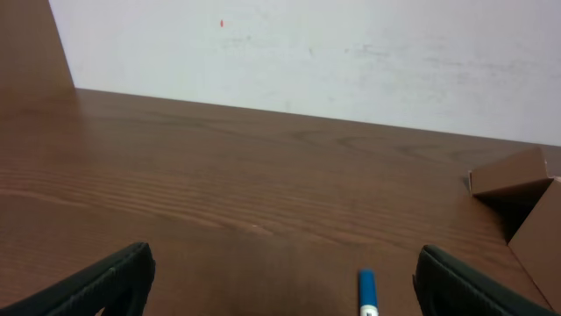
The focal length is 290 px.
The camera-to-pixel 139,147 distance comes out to 47 cm.
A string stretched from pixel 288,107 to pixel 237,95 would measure 12 cm.
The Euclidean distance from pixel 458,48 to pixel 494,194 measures 29 cm.
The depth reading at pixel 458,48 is 52 cm.
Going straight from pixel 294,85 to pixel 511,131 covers 46 cm.
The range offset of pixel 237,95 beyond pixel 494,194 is 24 cm.
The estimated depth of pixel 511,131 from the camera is 58 cm.
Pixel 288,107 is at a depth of 62 cm.
